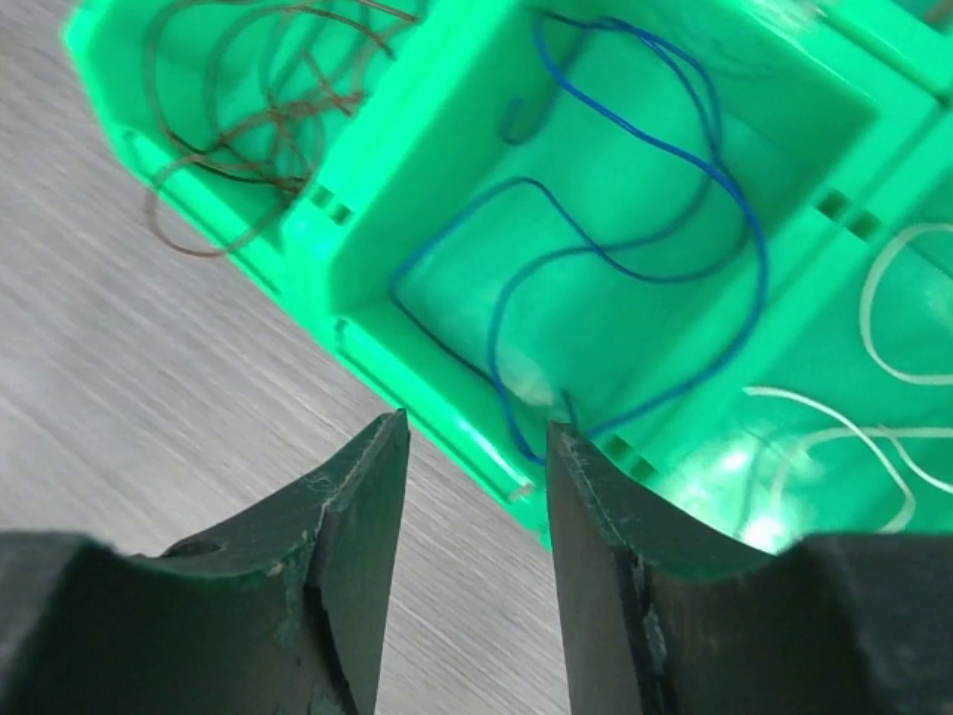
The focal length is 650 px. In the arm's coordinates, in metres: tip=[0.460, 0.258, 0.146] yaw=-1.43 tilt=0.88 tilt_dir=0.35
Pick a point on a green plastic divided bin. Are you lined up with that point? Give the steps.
Green plastic divided bin: at (606, 335)
Going straight down, the gripper lands at: (552, 392)
Gap right in the image ≈ 0.023 m
Gap up in the image ≈ 0.024 m
Image right, in the arm's axes = (cos(yaw), sin(yaw)) = (cos(-1.43), sin(-1.43)) = (0.140, -0.990)
Image up, in the arm's axes = (-sin(yaw), cos(yaw)) = (0.990, 0.140)
Move = gap right × image right + gap up × image up = 0.023 × (0.140, -0.990) + 0.024 × (0.990, 0.140) = (0.027, -0.019) m
Goal = tip + move = (0.460, 0.258) + (0.027, -0.019) = (0.487, 0.239) m
Distance to move = √(0.027² + (-0.019)²) = 0.033 m
Lined up (within 0.02 m)? 0.033 ≥ 0.02, so no
